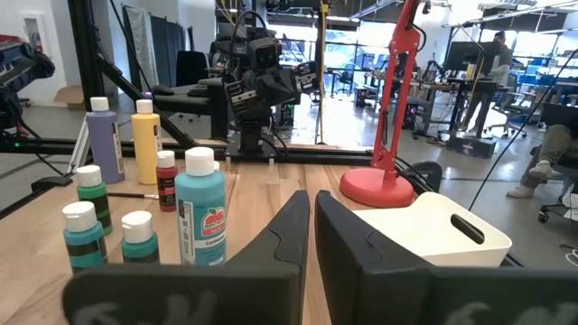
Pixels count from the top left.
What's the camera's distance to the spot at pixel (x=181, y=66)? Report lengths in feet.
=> The depth is 9.3 feet.
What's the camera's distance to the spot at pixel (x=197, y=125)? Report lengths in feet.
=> The depth is 4.2 feet.
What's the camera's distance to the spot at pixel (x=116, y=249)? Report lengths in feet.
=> The depth is 1.3 feet.
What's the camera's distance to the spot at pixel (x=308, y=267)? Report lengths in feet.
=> The depth is 1.3 feet.
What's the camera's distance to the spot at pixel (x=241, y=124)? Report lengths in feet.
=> The depth is 2.4 feet.
